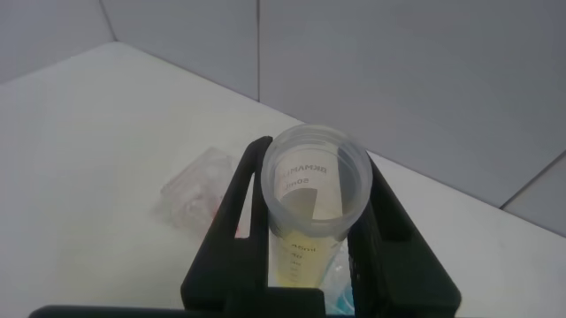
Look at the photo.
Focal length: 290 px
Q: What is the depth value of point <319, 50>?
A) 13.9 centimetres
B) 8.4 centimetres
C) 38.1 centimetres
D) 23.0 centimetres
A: C
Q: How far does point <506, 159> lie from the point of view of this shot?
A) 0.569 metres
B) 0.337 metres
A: B
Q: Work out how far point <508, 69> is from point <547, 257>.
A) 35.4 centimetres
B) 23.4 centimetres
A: B
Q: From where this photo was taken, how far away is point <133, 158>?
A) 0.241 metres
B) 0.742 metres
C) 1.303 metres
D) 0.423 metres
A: D
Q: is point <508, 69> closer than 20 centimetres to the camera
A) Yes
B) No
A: B
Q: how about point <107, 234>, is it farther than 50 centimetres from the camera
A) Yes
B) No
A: B
